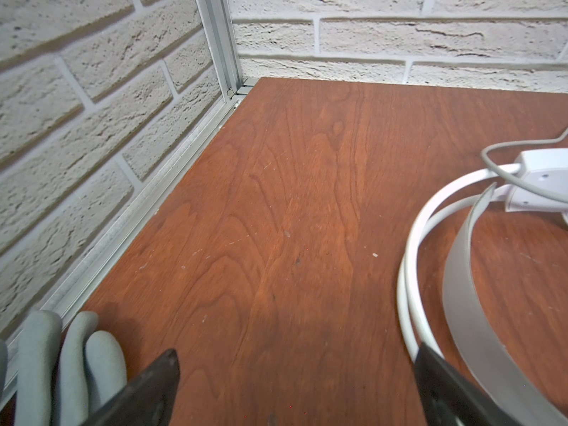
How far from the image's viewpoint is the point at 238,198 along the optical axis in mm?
246

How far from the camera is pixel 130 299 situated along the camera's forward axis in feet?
0.628

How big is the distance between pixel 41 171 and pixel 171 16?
235mm

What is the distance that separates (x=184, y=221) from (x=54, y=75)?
14.8cm

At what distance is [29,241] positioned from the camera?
20.9 cm

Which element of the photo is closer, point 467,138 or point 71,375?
point 71,375

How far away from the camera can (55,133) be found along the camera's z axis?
216 millimetres

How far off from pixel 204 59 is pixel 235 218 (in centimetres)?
27.8

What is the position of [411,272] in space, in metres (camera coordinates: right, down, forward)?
(0.075, 0.033, 0.136)

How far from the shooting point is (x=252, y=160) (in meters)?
0.283

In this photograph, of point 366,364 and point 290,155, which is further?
point 290,155

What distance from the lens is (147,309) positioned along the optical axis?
0.182 meters

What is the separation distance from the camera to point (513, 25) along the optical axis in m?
0.311

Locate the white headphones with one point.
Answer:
[461,294]

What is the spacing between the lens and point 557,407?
0.112m

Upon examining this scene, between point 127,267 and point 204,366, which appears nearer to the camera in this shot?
point 204,366

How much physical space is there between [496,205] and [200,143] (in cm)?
34.6

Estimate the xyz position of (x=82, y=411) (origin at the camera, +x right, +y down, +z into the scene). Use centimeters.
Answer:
(-10.4, 9.6, 12.9)
